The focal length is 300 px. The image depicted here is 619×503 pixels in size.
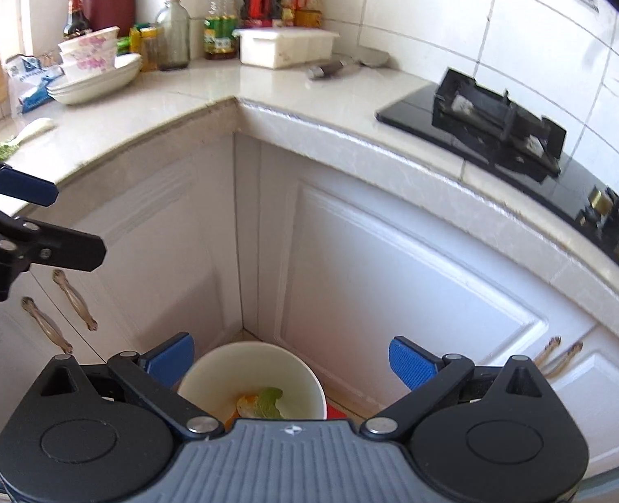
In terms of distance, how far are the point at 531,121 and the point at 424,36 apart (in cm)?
42.2

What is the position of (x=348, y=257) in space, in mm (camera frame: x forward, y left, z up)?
(498, -64, -10)

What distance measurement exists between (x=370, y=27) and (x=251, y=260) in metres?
0.702

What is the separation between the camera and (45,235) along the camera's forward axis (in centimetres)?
9.6

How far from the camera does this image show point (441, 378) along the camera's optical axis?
2.89 inches

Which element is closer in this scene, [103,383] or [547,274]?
[103,383]

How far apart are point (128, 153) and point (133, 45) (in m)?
0.400

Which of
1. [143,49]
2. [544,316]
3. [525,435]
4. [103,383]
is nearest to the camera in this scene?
[525,435]

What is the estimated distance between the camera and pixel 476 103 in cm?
41.8

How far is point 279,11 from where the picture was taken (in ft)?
1.767

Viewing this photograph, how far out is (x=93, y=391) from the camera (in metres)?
0.056

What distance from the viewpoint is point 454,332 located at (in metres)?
0.449

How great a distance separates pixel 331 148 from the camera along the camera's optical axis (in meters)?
0.339

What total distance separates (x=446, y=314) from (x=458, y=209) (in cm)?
21.0

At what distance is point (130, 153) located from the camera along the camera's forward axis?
0.872 feet

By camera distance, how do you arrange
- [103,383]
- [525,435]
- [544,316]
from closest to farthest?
[525,435]
[103,383]
[544,316]

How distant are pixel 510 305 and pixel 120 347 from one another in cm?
65.2

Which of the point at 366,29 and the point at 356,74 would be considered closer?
the point at 356,74

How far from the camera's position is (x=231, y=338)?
896 millimetres

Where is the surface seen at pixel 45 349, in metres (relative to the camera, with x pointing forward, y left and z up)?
(0.297, 0.382, -0.137)

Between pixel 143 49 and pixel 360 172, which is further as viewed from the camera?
pixel 143 49

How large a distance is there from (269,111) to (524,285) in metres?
0.398

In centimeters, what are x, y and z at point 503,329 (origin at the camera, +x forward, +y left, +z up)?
(38.5, -29.9, -11.4)
